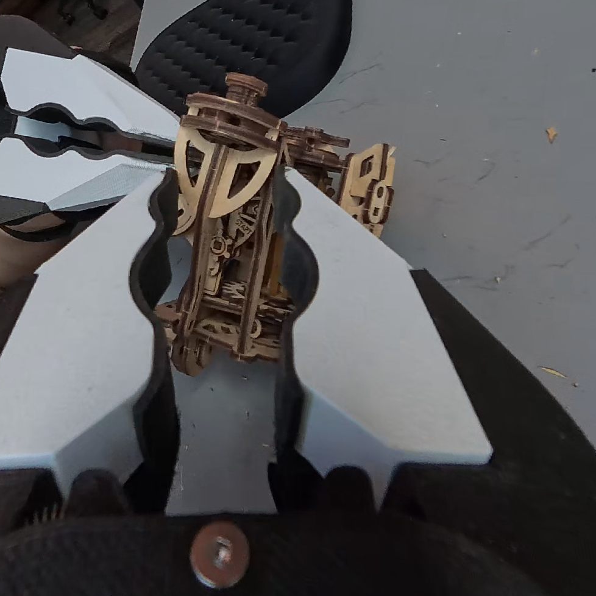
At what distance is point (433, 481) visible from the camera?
0.225 feet

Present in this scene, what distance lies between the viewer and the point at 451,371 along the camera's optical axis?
0.081 meters

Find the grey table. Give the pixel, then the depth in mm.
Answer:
(593, 197), 179 mm

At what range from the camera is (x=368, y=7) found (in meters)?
0.261

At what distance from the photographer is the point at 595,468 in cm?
7.2

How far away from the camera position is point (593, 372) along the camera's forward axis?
16.7 centimetres

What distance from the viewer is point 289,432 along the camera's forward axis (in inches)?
3.33

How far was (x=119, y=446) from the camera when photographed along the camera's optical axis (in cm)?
7.1

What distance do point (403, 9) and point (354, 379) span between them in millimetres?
240

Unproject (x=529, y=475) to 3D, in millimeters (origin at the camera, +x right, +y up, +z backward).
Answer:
(27, -21, -71)

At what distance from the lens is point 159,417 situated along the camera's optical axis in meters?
0.077

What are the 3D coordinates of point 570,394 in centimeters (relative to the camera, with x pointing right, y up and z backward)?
(7.9, -2.6, -16.9)
